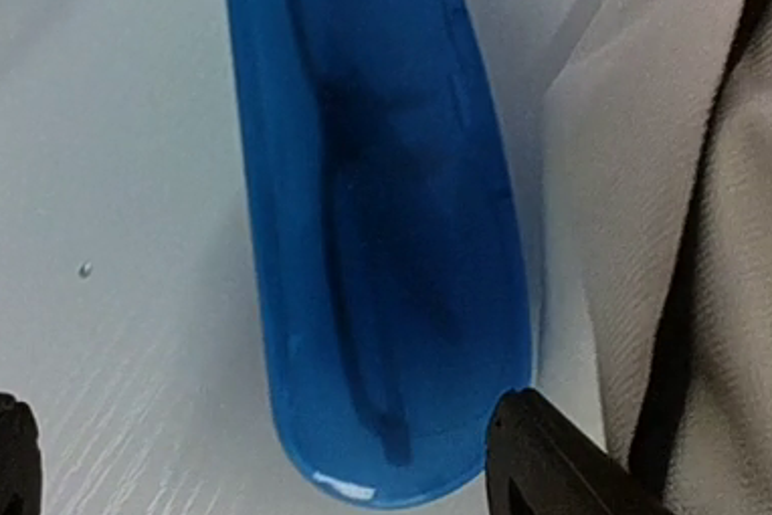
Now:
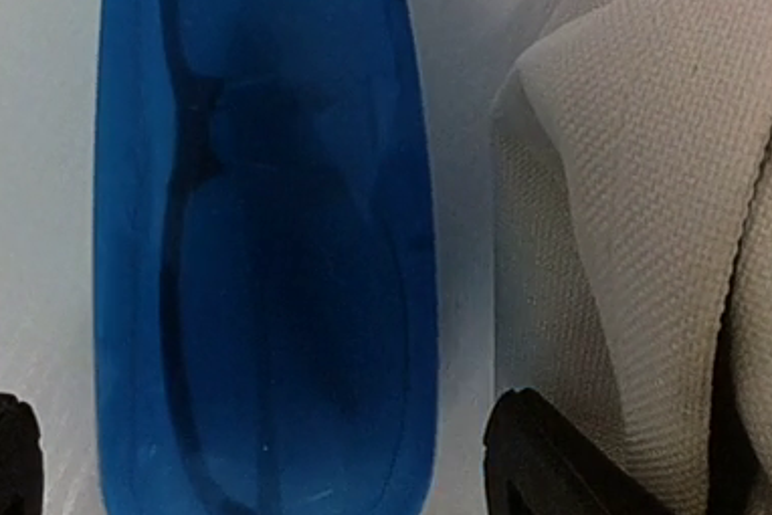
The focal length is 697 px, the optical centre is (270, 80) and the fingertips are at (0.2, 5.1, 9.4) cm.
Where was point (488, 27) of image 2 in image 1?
[540, 41]
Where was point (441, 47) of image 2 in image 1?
[507, 54]
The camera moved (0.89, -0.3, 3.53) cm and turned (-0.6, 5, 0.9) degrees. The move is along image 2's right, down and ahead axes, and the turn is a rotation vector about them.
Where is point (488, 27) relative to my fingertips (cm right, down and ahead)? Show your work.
In image 1: (540, 41)
Lens distortion: too large to triangulate
Estimated depth ≈ 15.2 cm
Right of the camera ≈ 4.9 cm
Down from the camera ≈ -1.2 cm
Offset = (right, down, depth) − fingertips = (4.9, -1.2, 15.2) − (0.2, 5.1, 9.4) = (4.7, -6.3, 5.8) cm
If I closed now, would that point be between the fingertips? no
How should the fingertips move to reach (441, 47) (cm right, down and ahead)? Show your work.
In image 1: (507, 54)
Lens distortion: small
Corrected for the turn = (507, 54) rotated by (0.6, -5, -0.9) degrees = (441, 44)
Parallax in y = 44 − 47 = -3 px, too small to triangulate
Estimated depth ≈ 15.2 cm
Right of the camera = (x − centre x) × depth ÷ focal length = (441 − 270) × 15.2 ÷ 697 = 3.7 cm
Down from the camera = (y − centre y) × depth ÷ focal length = (47 − 80) × 15.2 ÷ 697 = -0.7 cm
Offset = (right, down, depth) − fingertips = (3.7, -0.7, 15.2) − (0.2, 5.1, 9.4) = (3.5, -5.8, 5.8) cm
If I closed now, would that point be between the fingertips? no
